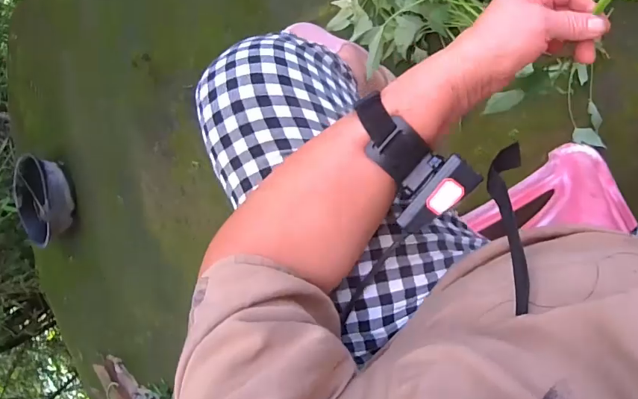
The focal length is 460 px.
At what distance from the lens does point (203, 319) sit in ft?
0.94

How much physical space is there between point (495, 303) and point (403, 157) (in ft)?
0.40

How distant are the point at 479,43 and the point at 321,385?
250 mm

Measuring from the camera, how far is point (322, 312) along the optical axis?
1.064ft

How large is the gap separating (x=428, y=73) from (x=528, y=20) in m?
0.08

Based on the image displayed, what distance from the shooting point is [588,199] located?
0.49 meters

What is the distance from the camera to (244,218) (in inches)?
13.37

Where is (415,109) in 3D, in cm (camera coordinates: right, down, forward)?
(6.6, -6.2, 31.1)

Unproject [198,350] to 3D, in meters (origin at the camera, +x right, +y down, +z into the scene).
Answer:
(-0.080, 0.091, 0.269)

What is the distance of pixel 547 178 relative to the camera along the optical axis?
0.61m

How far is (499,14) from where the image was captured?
29.5 centimetres

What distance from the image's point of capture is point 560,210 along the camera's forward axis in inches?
19.98

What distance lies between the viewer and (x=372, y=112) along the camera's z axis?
32.4 centimetres

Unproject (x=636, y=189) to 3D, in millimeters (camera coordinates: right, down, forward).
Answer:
(587, -6, 716)

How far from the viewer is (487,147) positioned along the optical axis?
773mm
